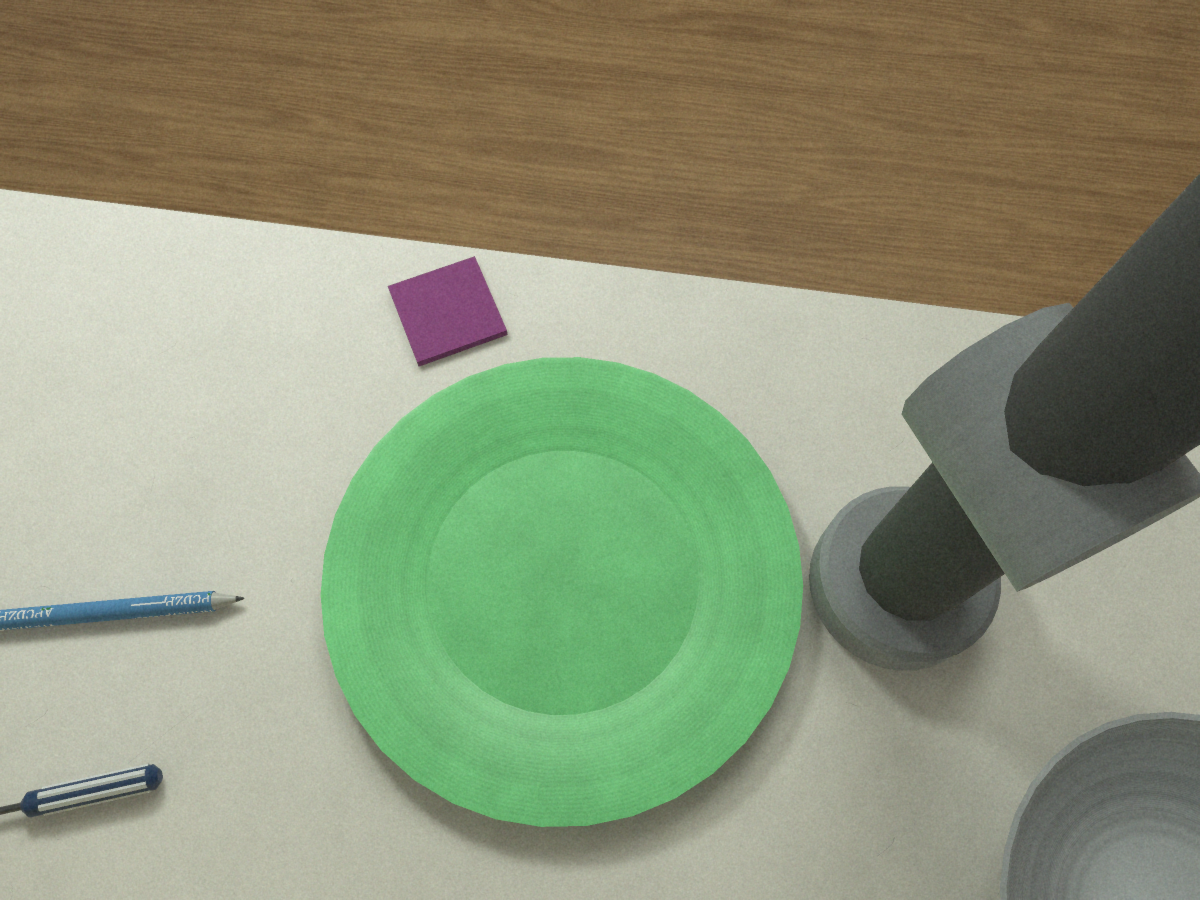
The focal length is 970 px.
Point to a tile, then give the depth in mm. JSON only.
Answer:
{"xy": [447, 311], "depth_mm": 605}

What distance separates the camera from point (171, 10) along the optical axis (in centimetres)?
158.2

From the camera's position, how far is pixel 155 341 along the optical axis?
602 millimetres

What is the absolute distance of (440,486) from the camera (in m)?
0.558

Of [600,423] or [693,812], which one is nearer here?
[693,812]

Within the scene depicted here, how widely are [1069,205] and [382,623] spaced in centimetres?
131.4

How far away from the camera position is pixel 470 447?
56.6cm

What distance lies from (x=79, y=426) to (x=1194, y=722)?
628 millimetres

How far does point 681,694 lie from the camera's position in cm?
51.3

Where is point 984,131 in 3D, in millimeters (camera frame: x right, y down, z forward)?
(593, -492, 1498)

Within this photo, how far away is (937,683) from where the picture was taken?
52.5 cm

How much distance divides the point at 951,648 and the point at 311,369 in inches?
15.74

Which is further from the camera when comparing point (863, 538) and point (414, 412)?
point (414, 412)

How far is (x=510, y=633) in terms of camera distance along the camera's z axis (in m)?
0.530

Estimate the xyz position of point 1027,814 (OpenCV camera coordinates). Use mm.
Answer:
(206, 175, 467)

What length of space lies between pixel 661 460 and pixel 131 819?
0.338 meters

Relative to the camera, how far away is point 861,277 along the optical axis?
1.396m

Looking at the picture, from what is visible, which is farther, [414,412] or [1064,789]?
[414,412]
